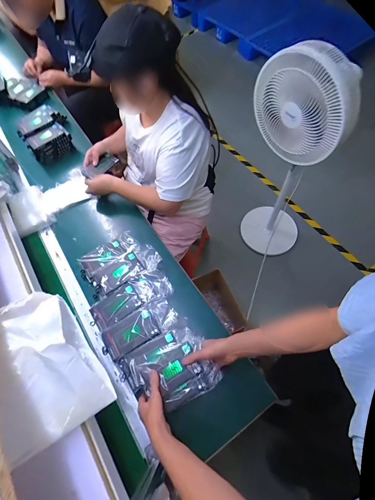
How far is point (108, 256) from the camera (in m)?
0.78
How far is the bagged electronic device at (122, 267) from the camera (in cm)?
77.4
